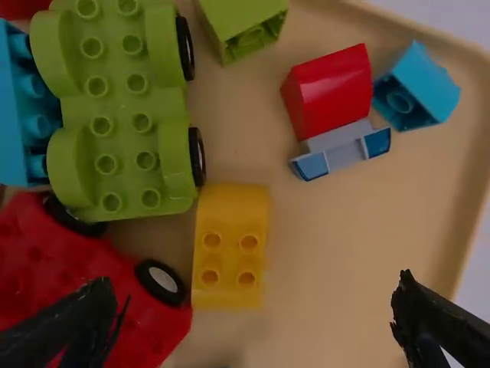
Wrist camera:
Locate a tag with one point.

no tag in view

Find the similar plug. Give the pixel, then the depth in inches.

not visible

Where in the image can you see a yellow block?

x=230, y=248

